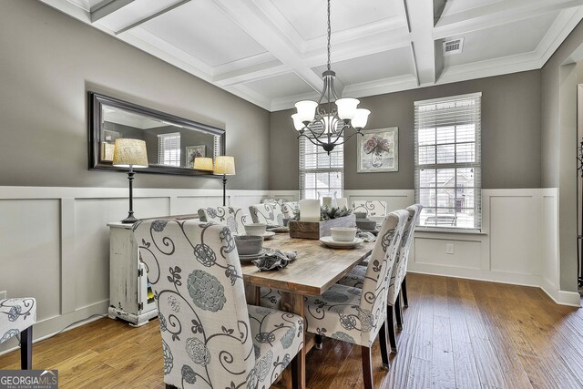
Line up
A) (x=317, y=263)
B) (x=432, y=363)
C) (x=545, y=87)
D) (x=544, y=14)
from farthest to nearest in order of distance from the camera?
1. (x=545, y=87)
2. (x=544, y=14)
3. (x=432, y=363)
4. (x=317, y=263)

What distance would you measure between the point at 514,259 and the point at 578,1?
2.52 m

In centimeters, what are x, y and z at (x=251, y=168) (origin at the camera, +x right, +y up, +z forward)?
(-61, 41, 438)

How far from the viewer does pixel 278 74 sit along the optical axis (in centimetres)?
337

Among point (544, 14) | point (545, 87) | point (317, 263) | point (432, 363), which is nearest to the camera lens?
point (317, 263)

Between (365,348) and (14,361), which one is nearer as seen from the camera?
(365,348)

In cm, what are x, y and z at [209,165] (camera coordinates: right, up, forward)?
(-100, 35, 343)

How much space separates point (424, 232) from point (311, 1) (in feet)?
9.68

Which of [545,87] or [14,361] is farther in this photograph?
[545,87]

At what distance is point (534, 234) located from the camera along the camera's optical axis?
10.4 feet

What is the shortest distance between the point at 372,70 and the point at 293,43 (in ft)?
4.08

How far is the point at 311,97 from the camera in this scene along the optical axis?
4363 mm

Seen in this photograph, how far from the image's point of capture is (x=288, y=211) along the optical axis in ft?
10.2

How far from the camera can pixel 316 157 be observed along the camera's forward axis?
4469mm

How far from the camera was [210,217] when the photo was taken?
215cm

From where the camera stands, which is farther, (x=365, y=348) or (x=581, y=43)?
(x=581, y=43)

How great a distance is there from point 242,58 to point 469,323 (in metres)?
3.42

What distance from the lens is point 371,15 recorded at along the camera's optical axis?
2494 millimetres

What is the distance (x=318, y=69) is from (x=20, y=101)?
283cm

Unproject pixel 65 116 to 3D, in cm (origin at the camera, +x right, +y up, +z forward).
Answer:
(-176, 61, 219)

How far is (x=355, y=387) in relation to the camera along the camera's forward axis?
157cm

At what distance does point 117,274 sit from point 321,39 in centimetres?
289

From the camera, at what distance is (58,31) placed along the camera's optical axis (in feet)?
7.07
